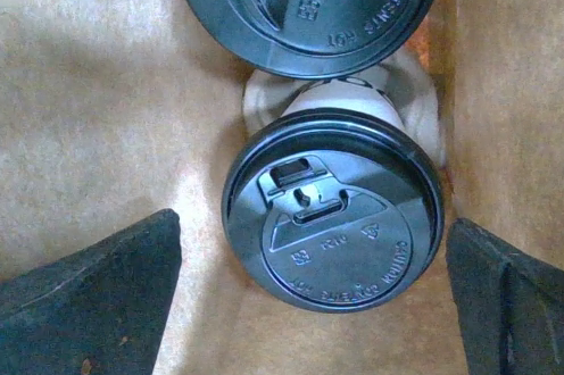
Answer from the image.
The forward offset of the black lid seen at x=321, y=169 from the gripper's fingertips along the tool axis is 2.0cm.
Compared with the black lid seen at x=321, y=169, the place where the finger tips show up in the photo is lower.
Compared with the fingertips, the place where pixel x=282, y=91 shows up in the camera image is higher.
